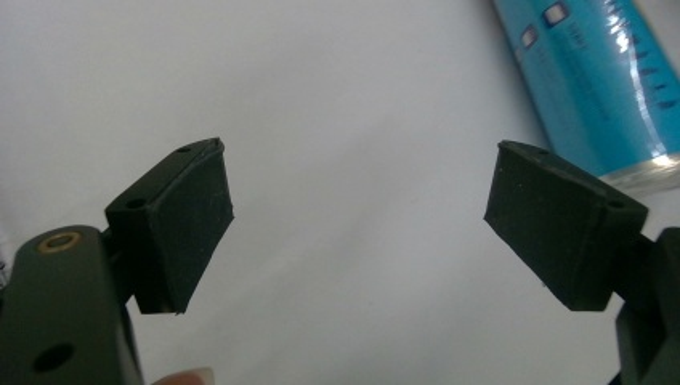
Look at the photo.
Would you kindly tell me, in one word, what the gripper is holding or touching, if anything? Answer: Nothing
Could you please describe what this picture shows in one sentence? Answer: Two dark gripper jaws are held open over a plain whitish surface, with part of a shiny blue cylindrical object at the upper right and what looks like a fingertip at the bottom edge.
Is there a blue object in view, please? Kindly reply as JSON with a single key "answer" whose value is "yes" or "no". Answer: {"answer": "yes"}
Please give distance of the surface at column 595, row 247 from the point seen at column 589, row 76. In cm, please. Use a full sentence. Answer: Measured in 3D, the distance from the surface at column 595, row 247 to the point seen at column 589, row 76 is 14.1 centimeters.
